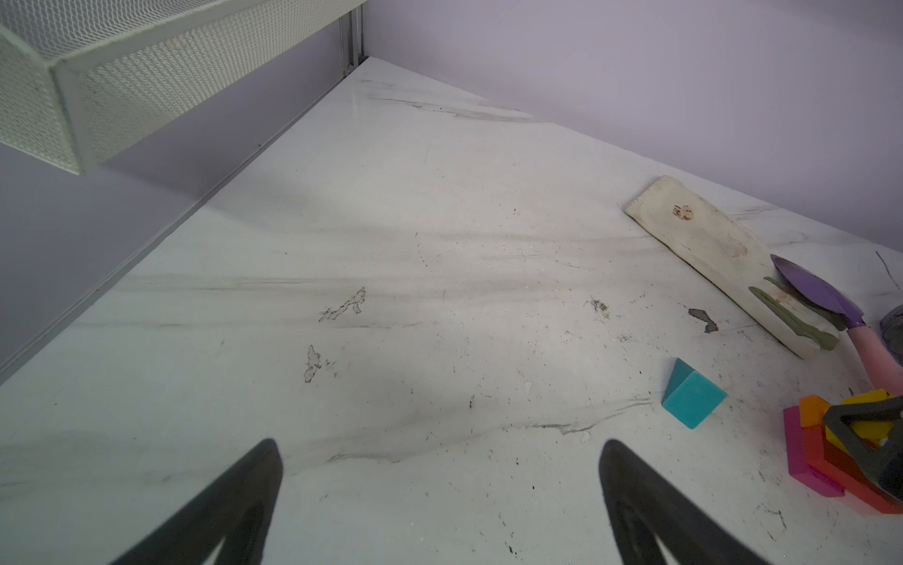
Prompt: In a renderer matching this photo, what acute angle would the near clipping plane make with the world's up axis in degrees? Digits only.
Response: 54

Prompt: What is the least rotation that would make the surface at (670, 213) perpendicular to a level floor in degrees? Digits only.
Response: 86

